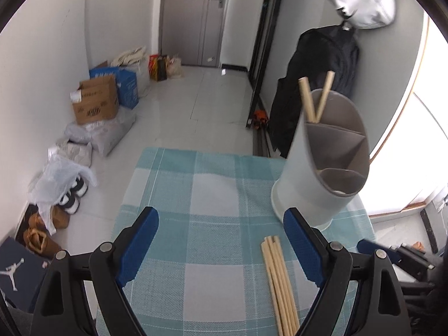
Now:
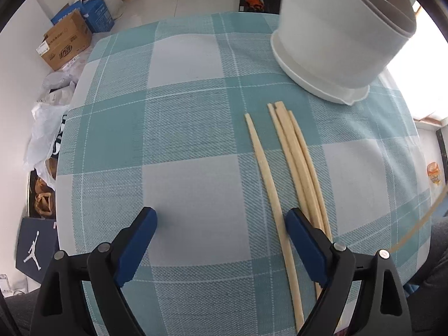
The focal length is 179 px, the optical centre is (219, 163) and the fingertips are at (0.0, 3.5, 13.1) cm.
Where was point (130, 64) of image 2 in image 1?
[176, 188]
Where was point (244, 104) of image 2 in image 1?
[249, 236]
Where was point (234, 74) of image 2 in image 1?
[245, 215]
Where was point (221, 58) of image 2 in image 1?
[238, 202]
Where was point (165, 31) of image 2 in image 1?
[202, 165]
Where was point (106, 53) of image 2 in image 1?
[155, 165]
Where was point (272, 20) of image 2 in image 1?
[275, 168]
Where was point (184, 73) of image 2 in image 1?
[214, 209]
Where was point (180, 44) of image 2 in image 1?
[212, 182]
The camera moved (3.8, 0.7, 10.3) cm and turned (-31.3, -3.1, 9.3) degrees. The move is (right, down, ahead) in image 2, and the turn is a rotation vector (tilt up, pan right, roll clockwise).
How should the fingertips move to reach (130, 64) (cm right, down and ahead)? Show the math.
In image 1: (176, 188)
Lens distortion: too large to triangulate
Depth ≈ 15.1 cm
Right of the camera ≈ -9.5 cm
Down from the camera ≈ -10.5 cm
Offset = (right, down, depth) - fingertips = (-9.5, -10.5, 15.1) - (0.0, 3.5, 13.1) = (-9.5, -14.0, 2.0) cm
If I closed now, would that point be between the fingertips? no
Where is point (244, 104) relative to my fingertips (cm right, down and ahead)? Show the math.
In image 1: (249, 236)
Lens distortion: too large to triangulate
Depth ≈ 13.6 cm
Right of the camera ≈ 1.9 cm
Down from the camera ≈ -4.7 cm
Offset = (right, down, depth) - fingertips = (1.9, -4.7, 13.6) - (0.0, 3.5, 13.1) = (1.9, -8.2, 0.5) cm
If I closed now, would that point be between the fingertips? no
